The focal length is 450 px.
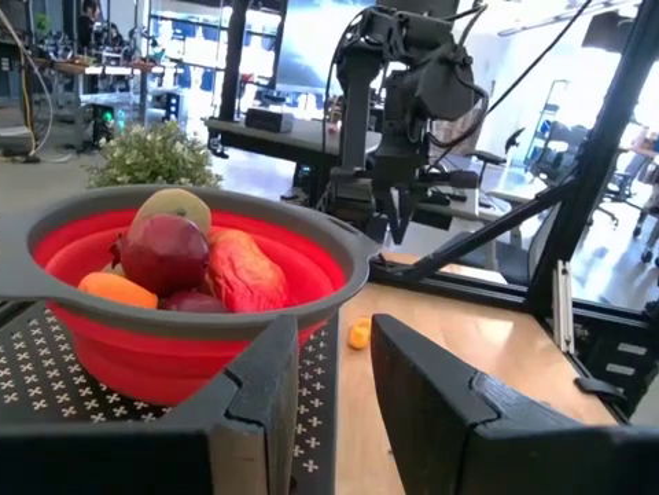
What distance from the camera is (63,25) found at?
14.561ft

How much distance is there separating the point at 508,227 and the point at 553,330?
0.182 metres

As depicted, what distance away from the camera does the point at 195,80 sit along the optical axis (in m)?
5.037

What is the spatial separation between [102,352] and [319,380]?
136 millimetres

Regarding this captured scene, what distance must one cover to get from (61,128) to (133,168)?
5556 mm

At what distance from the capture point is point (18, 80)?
4642 millimetres

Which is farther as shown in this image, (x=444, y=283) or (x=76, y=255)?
(x=444, y=283)

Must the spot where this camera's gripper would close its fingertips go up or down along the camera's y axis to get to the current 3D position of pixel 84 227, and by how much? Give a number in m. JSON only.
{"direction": "up", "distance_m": 0.034}

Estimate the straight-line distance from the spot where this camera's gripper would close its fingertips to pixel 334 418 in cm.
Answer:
16.6

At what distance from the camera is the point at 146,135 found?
0.597 m

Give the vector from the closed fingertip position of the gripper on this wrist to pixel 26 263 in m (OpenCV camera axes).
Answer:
(-0.137, -0.013, 0.079)

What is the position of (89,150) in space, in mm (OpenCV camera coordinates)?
(-2822, -1141, 5000)

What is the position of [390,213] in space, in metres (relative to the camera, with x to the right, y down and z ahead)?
(0.077, -0.043, 0.583)

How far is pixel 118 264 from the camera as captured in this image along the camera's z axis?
0.790 feet

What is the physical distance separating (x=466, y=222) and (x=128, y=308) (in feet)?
3.591

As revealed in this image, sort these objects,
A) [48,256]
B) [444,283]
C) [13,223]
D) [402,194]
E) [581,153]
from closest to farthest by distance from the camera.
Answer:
1. [13,223]
2. [48,256]
3. [402,194]
4. [581,153]
5. [444,283]

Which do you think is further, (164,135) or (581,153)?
(581,153)

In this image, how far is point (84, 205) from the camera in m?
0.286

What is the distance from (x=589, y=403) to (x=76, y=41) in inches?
218.08

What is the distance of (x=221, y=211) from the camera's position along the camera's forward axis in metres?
0.353

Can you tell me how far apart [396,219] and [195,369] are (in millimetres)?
417

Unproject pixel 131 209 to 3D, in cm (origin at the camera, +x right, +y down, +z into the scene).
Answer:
(-14.8, -2.8, 31.9)

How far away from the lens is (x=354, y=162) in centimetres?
62.9

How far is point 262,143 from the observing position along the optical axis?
1.276 meters

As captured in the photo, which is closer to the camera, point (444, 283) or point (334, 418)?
point (334, 418)

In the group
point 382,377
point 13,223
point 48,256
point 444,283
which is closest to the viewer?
point 382,377

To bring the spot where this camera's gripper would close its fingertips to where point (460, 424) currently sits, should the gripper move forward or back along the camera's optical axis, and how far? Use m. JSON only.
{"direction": "back", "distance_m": 0.047}
